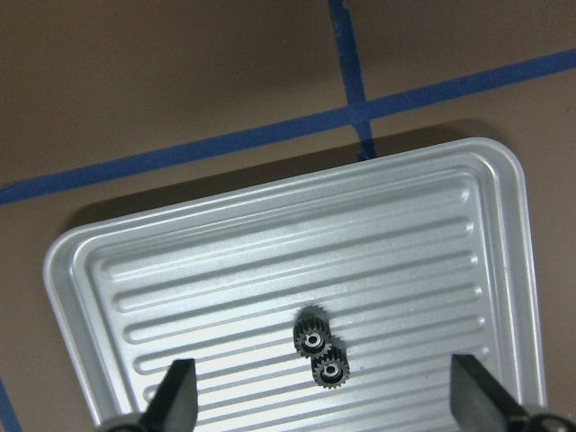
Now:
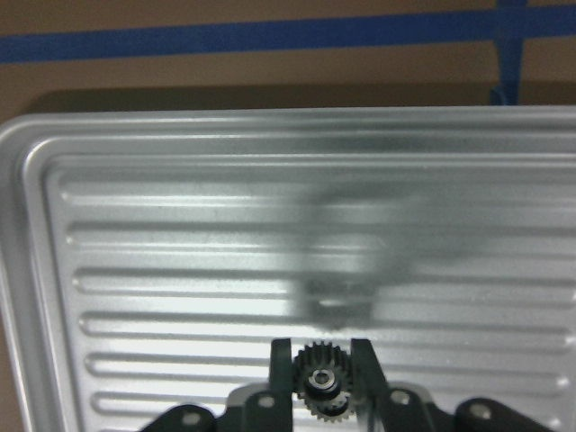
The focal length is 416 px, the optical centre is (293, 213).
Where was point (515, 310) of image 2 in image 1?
[436, 280]
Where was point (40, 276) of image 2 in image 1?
[98, 339]
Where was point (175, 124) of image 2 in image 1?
[178, 209]
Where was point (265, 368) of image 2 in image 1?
[278, 364]
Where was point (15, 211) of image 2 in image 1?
[71, 296]
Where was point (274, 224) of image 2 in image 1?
[261, 261]
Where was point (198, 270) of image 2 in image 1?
[215, 306]
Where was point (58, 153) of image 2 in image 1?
[97, 247]
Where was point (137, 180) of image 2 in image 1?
[158, 253]
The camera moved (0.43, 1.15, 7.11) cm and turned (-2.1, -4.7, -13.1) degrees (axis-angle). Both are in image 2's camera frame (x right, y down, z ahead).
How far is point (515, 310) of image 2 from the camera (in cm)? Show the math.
Match in image 1: (436, 280)
Lens distortion: small
Corrected for the turn = (436, 280) rotated by (2.1, 4.7, 13.1) degrees = (456, 302)
Shift in x = 456 - 515 = -59 px
Pixels from centre = 456 - 293 = 163 px
Depth = (focal length · move right - pixels from centre · move ahead) / shift = (416 · 0.43 - 163 · 7.11) / (-59) = (178.88 - 1158.93) / (-59) = -980.05 / (-59) = 16.6 cm
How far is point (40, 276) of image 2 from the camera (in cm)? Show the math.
Match in image 1: (98, 339)
Lens distortion: small
Corrected for the turn = (98, 339) rotated by (2.1, 4.7, 13.1) degrees = (119, 277)
Shift in x = 119 - 40 = 79 px
Pixels from centre = 119 - 293 = -174 px
Depth = (focal length · move right - pixels from centre · move ahead) / shift = (416 · 0.43 - (-174) · 7.11) / 79 = (178.88 - (-1237.14)) / 79 = 1416.02 / 79 = 17.9 cm
